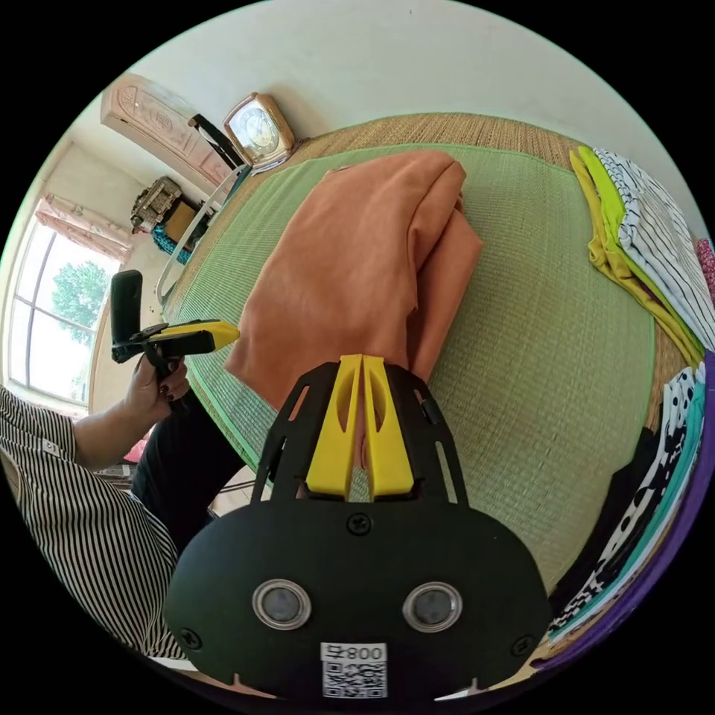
the depth at the spot at pixel (428,485) in centimeters? Round it. Around 6 centimetres.
Which lies at the greater depth: the spot at pixel (508,392) or the spot at pixel (325,442)? The spot at pixel (508,392) sits farther back.
the spot at pixel (494,483) further than 10 centimetres from cam yes
Say whether the spot at pixel (283,183) is located less than 30 centimetres from the camera that shot this. no
Camera-to-spot at pixel (507,335) range in centimeters? Round it. That's 19 centimetres.
From where this photo was taken, how far away is the spot at pixel (497,338) in centimeters? Round it. Approximately 19 centimetres.
